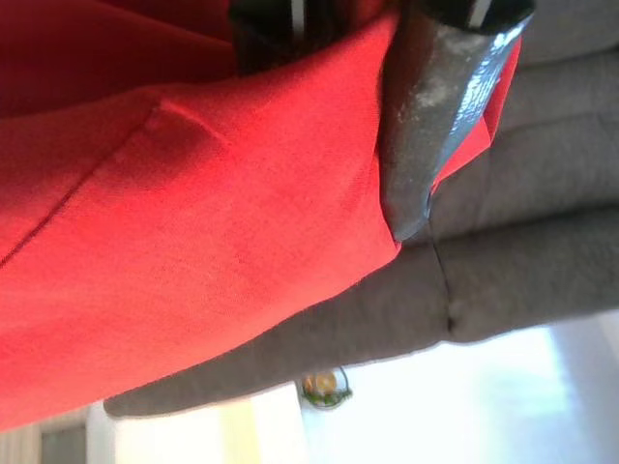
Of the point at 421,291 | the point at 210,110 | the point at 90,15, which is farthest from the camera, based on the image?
the point at 421,291

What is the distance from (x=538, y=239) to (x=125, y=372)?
0.867 meters

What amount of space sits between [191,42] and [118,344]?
60mm

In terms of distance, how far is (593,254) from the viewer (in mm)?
774

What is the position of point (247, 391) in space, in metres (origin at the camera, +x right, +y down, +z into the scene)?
(-0.120, 0.285, 0.698)

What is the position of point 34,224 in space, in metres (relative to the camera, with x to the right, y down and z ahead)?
(-0.039, -0.002, 0.053)

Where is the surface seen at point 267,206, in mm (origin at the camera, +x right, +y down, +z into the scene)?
(-7, -5, 60)

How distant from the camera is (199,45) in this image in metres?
0.076

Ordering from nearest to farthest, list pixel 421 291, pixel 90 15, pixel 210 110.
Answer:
pixel 210 110 < pixel 90 15 < pixel 421 291

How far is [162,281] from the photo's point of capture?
62mm

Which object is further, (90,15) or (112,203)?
(90,15)

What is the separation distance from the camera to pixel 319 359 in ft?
2.299

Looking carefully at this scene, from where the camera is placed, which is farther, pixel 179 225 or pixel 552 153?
pixel 552 153

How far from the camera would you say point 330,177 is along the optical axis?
2.41 inches

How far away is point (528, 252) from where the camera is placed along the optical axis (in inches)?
30.25

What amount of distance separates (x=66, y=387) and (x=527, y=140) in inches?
35.88

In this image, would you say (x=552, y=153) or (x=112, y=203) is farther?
(x=552, y=153)

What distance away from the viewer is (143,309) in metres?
0.065

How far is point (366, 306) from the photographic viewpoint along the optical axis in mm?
710

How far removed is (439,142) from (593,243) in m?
0.911

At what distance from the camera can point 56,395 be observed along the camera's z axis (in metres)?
0.072

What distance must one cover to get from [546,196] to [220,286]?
0.906 metres
